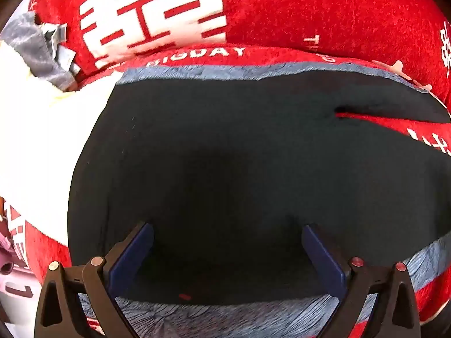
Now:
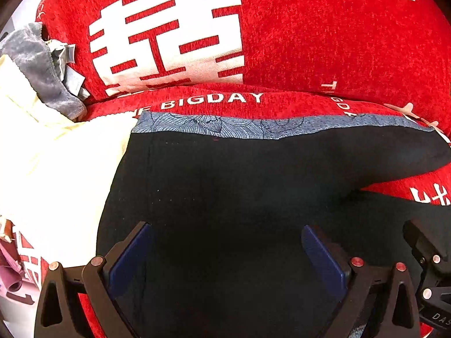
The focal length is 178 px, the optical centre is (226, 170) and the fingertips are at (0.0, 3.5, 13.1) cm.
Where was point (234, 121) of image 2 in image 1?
[216, 68]
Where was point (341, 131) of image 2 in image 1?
[325, 73]
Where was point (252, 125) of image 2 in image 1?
[233, 69]
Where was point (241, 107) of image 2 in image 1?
[224, 59]
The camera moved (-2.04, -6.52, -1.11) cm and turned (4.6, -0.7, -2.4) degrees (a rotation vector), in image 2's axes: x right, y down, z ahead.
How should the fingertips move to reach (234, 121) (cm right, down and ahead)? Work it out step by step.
In image 1: (216, 68)
Lens distortion: too large to triangulate
Depth ≈ 26.7 cm
Right of the camera ≈ 1.3 cm
Down from the camera ≈ -7.6 cm
Offset = (right, down, depth) − fingertips = (1.3, -7.6, 26.7) − (0.0, 3.5, 13.1) = (1.3, -11.1, 13.6) cm
Would the fingertips close on that exact spot? no
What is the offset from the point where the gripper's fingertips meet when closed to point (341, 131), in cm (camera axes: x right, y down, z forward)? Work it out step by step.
In image 1: (325, 73)
Lens distortion: too large to triangulate
Depth ≈ 22.9 cm
Right of the camera ≈ 17.7 cm
Down from the camera ≈ -6.0 cm
Offset = (right, down, depth) − fingertips = (17.7, -6.0, 22.9) − (0.0, 3.5, 13.1) = (17.7, -9.5, 9.8) cm
Would the fingertips close on that exact spot? no
